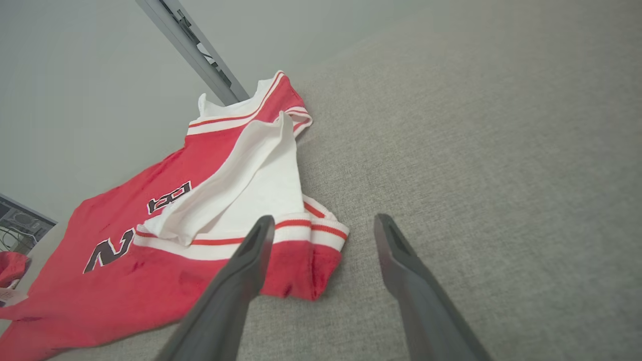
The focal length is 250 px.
Estimate the distance between the camera and the spot at pixel (474, 122).
Answer: Maybe 0.15 meters.
is the spot at pixel (125, 58) more distant from the lens than the spot at pixel (499, 305)
Reply YES or NO.
Answer: YES.
How far away from the viewer does the spot at pixel (190, 252) sit?
Answer: 0.17 meters or so.
What depth does the camera see the spot at pixel (358, 252) at?
Answer: The depth is 0.13 meters.
Can you tell me whether the spot at pixel (277, 340) or the spot at pixel (81, 305) is closer to the camera?
Answer: I'd say the spot at pixel (277, 340).
